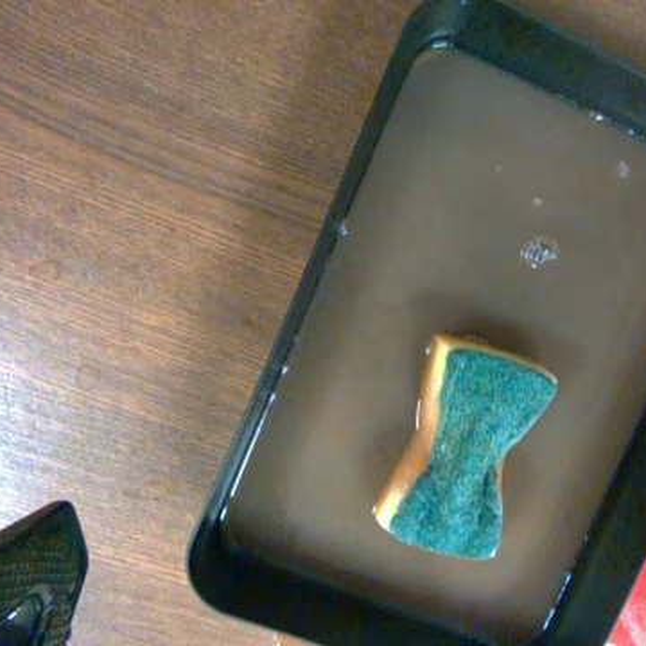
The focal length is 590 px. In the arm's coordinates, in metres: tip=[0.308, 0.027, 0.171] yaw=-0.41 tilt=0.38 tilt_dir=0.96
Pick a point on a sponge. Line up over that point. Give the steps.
Sponge: pixel (487, 386)
Spot straight below the gripper: (341, 365)
Offset right in the picture ~ 0.062 m
Offset up in the picture ~ -0.005 m
Picture right, in the arm's axes = (cos(yaw), sin(yaw)) = (cos(-0.41), sin(-0.41)) = (0.917, -0.399)
Picture up, in the arm's axes = (-sin(yaw), cos(yaw)) = (0.399, 0.917)
Move = offset right * picture right + offset up * picture up = 0.062 * (0.917, -0.399) + (-0.005) * (0.399, 0.917) = (0.055, -0.029) m
New position = tip + move = (0.308, 0.027) + (0.055, -0.029) = (0.363, -0.002) m
Distance to move = sqrt(0.055**2 + (-0.029)**2) = 0.062 m
Lined up before moving (within 0.02 m)? 0.062 >= 0.02, so no
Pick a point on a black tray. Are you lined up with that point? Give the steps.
Black tray: pixel (259, 593)
Spot straight below the gripper: (341, 365)
Offset right in the picture ~ -0.037 m
Offset up in the picture ~ -0.102 m
Picture right, in the arm's axes = (cos(yaw), sin(yaw)) = (cos(-0.41), sin(-0.41)) = (0.917, -0.399)
Picture up, in the arm's axes = (-sin(yaw), cos(yaw)) = (0.399, 0.917)
Move = offset right * picture right + offset up * picture up = -0.037 * (0.917, -0.399) + (-0.102) * (0.399, 0.917) = (-0.075, -0.079) m
New position = tip + move = (0.308, 0.027) + (-0.075, -0.079) = (0.233, -0.052) m
Distance to move = sqrt((-0.075)**2 + (-0.079)**2) = 0.109 m
Lined up (within 0.02 m)? 0.109 >= 0.02, so no
